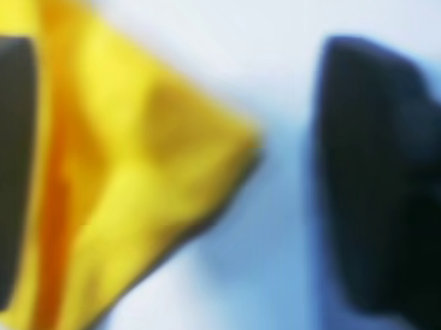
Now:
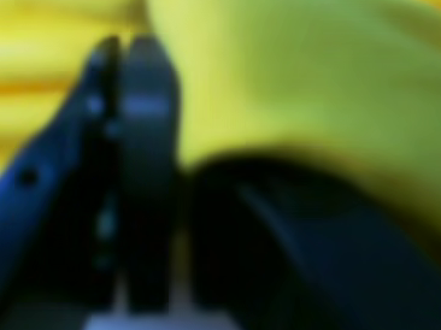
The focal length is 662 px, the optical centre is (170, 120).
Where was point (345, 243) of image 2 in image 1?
on the gripper
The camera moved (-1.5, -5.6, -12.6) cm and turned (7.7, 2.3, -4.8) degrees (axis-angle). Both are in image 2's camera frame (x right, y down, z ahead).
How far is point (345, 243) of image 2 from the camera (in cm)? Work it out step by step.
In image 1: it moves with the camera, so can't triangulate
Depth by eye ≈ 7.2 cm
